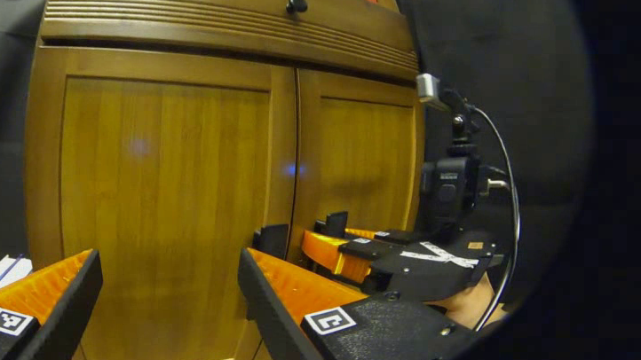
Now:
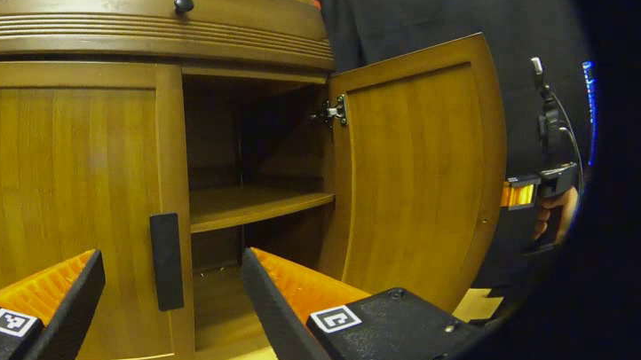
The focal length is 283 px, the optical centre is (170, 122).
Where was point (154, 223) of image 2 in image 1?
[262, 234]
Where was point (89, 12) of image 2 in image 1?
[196, 1]
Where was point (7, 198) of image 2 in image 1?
[100, 203]
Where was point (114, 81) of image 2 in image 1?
[229, 79]
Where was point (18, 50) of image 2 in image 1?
[119, 37]
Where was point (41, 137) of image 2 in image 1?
[147, 137]
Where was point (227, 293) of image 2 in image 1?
hidden
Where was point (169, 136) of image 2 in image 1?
[280, 143]
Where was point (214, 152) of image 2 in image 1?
hidden
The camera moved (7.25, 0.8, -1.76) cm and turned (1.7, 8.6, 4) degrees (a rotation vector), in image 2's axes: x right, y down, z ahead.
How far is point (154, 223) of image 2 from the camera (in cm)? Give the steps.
Match in image 1: (262, 234)
Lens distortion: too large to triangulate
Estimated depth ≈ 25.2 cm
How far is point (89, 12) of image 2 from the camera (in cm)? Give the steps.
Match in image 1: (196, 1)
Lens distortion: too large to triangulate
Estimated depth ≈ 29.3 cm
